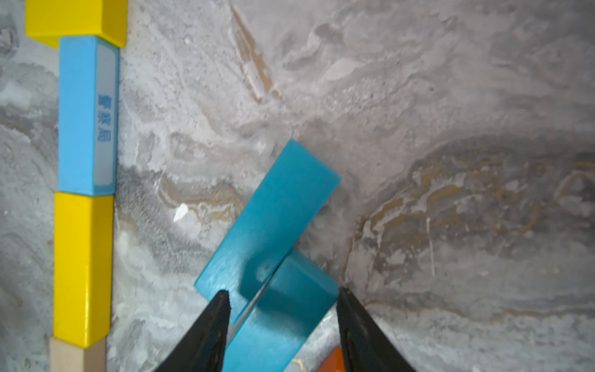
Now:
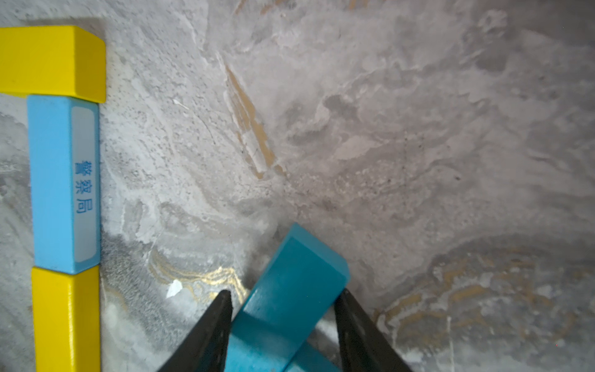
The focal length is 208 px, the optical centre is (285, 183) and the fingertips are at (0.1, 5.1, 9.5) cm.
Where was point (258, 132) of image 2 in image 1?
[258, 62]
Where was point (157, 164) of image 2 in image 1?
[168, 98]
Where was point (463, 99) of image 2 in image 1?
[434, 18]
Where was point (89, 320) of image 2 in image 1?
[104, 242]
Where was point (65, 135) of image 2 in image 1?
[90, 69]
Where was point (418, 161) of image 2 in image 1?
[396, 76]
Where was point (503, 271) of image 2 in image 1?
[475, 170]
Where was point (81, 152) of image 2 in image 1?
[104, 87]
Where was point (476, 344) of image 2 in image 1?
[453, 241]
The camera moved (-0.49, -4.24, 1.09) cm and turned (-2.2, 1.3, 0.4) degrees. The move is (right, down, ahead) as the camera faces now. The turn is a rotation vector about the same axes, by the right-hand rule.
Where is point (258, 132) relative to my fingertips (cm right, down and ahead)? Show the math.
In image 1: (258, 62)
Lens distortion: small
Without the rotation = (258, 62) rotated by (2.2, -1.3, -0.4) degrees = (252, 51)
Shift in y = 51 - 132 = -81 px
Pixels from centre = 51 - 183 = -132 px
Depth = (focal length * move down - pixels from centre * move ahead) / shift = (208 * (-4.24) - (-132) * 1.09) / (-81) = (-881.92 - (-143.88)) / (-81) = -738.04 / (-81) = 9.1 cm
Right of the camera = (x - centre x) * depth / focal length = (258 - 285) * 9.1 / 208 = -1.2 cm
Down from the camera = (y - centre y) * depth / focal length = (132 - 183) * 9.1 / 208 = -2.2 cm
From the fingertips = (right, down, depth) - fingertips = (-1.2, -2.2, 9.1) - (0.1, 5.1, 9.5) = (-1.3, -7.3, -0.4) cm
If I closed now, would that point be between the fingertips? no
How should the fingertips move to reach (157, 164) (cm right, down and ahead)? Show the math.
In image 1: (168, 98)
Lens distortion: small
Without the rotation = (168, 98) rotated by (2.2, -1.3, -0.4) degrees = (159, 88)
Shift in y = 88 - 164 = -76 px
Pixels from centre = 88 - 183 = -95 px
Depth = (focal length * move down - pixels from centre * move ahead) / shift = (208 * (-4.24) - (-95) * 1.09) / (-76) = (-881.92 - (-103.55)) / (-76) = -778.37 / (-76) = 10.2 cm
Right of the camera = (x - centre x) * depth / focal length = (157 - 285) * 10.2 / 208 = -6.3 cm
Down from the camera = (y - centre y) * depth / focal length = (164 - 183) * 10.2 / 208 = -0.9 cm
From the fingertips = (right, down, depth) - fingertips = (-6.3, -0.9, 10.2) - (0.1, 5.1, 9.5) = (-6.4, -6.0, 0.7) cm
If I closed now, would that point be between the fingertips? no
